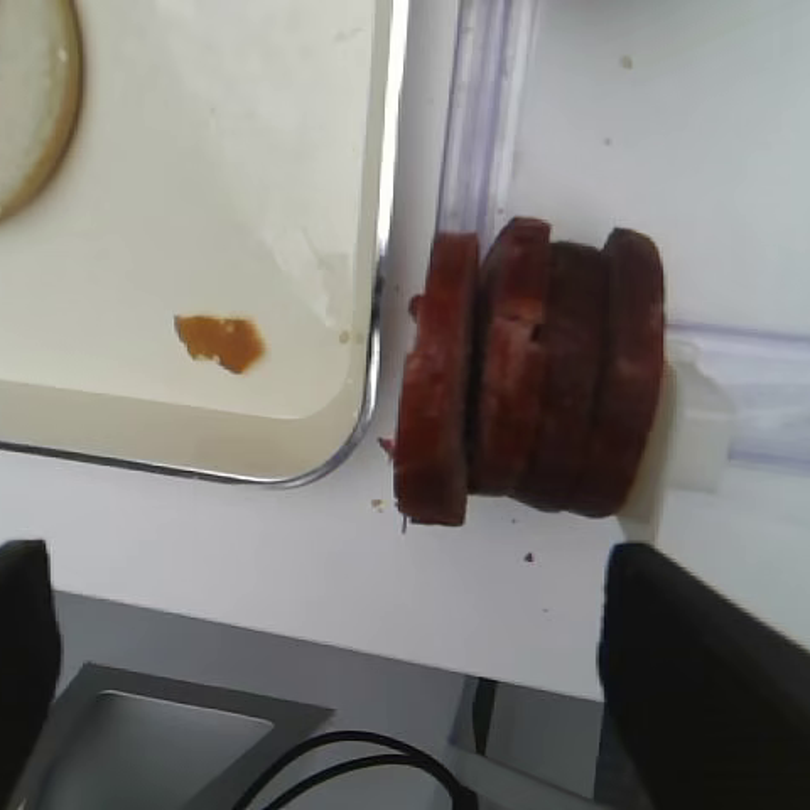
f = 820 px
**Question:** Give me the in-plane correction for aiming the gripper at the meat patty at pixel column 429, row 448.
**Answer:** right: 1.8 cm; up: 0.8 cm

**Question:** Give me the depth of the meat patty at pixel column 429, row 448.
**Answer:** about 14.9 cm

